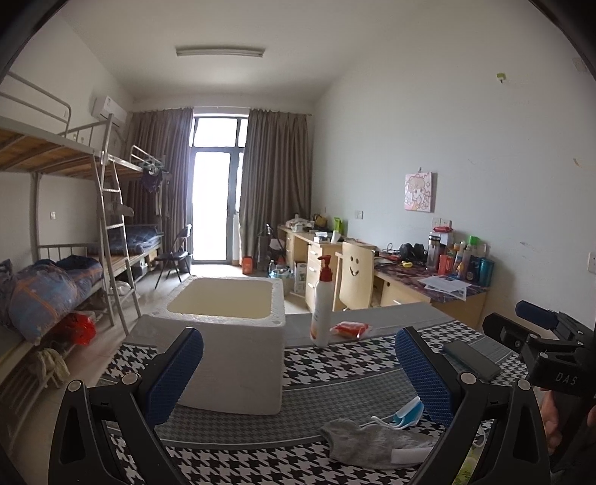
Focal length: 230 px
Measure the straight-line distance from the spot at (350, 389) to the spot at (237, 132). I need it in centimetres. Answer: 418.7 cm
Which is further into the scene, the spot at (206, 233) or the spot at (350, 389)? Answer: the spot at (206, 233)
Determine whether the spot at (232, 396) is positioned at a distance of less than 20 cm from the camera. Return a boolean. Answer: false
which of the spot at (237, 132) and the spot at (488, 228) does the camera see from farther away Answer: the spot at (237, 132)
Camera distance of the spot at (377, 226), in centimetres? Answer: 215.5 cm
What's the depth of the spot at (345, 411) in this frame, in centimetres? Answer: 28.4 cm
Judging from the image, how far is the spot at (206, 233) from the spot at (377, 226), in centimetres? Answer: 287.9 cm
